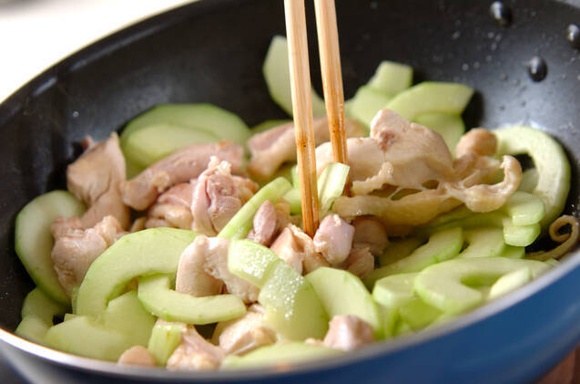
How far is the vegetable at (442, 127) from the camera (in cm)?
79.5
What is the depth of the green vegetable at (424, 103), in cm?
75.7
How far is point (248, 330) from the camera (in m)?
0.659
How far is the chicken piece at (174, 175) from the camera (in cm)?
74.2
